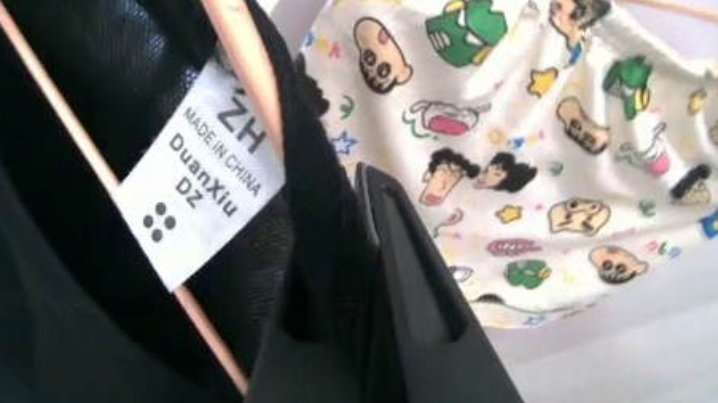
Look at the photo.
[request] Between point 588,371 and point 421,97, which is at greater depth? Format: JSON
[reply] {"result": "point 588,371"}
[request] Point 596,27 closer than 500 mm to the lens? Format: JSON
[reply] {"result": true}
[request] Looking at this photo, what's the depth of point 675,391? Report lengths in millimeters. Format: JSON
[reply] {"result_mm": 797}
